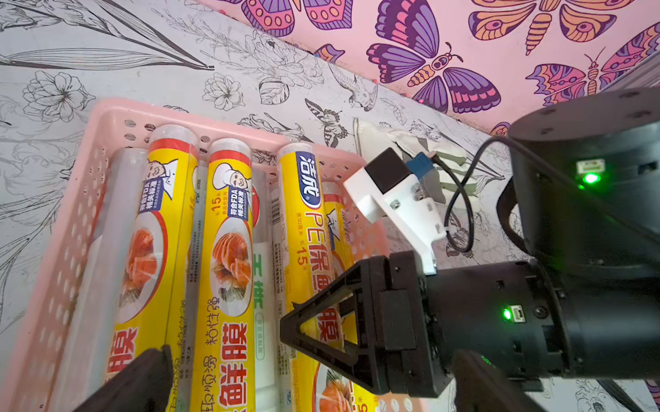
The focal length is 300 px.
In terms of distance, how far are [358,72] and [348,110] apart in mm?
150

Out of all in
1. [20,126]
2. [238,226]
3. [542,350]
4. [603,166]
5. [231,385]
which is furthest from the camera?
[20,126]

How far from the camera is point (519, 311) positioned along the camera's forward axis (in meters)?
0.15

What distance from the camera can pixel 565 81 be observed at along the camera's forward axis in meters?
0.67

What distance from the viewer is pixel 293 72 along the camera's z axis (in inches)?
19.01

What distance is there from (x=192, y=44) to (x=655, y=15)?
2.594ft

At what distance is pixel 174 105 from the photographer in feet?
1.13

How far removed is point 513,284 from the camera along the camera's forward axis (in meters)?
0.16

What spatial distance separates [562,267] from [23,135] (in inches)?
15.92

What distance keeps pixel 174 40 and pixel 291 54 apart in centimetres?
18.6

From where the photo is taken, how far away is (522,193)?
14.9cm

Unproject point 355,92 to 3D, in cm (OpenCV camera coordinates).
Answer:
(4.3, -19.3, 54.1)

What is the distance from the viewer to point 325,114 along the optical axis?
47.3cm

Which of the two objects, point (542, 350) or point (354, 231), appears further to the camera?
point (354, 231)

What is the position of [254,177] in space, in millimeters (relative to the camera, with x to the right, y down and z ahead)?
(-75, -26, 290)

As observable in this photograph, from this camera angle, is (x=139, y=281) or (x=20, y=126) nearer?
(x=139, y=281)

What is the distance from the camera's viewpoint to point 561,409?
0.41 metres

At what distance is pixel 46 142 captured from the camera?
0.848 feet

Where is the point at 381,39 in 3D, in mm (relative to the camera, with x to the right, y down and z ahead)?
(93, -293, 560)

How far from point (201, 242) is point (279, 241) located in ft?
0.22

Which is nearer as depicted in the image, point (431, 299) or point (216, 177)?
point (431, 299)

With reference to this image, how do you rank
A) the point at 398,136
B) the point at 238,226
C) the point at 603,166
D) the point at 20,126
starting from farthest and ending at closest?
the point at 398,136 > the point at 20,126 > the point at 238,226 > the point at 603,166

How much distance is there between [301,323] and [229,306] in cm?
4.9
